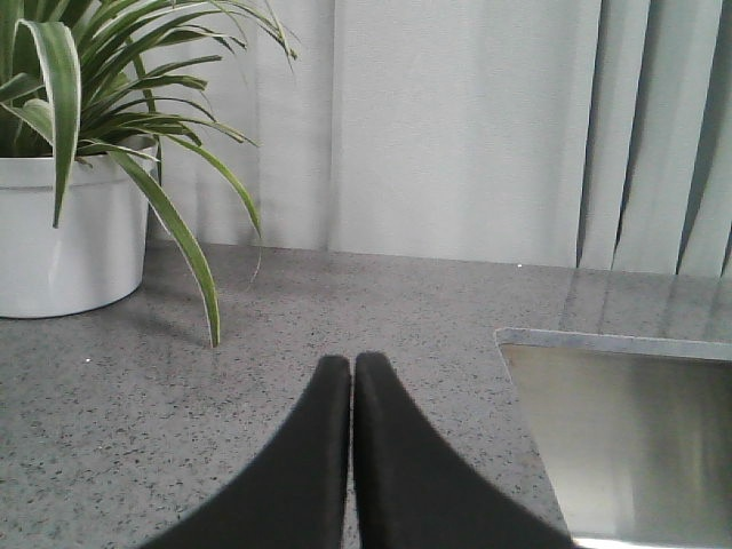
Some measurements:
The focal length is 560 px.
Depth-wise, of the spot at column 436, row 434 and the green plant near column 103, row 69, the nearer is the spot at column 436, row 434.
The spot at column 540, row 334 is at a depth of 49.0 cm.
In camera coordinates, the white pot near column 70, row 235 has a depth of 45.8 cm.
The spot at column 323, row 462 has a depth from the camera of 7.7 cm.
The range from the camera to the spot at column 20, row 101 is 42.5 cm.
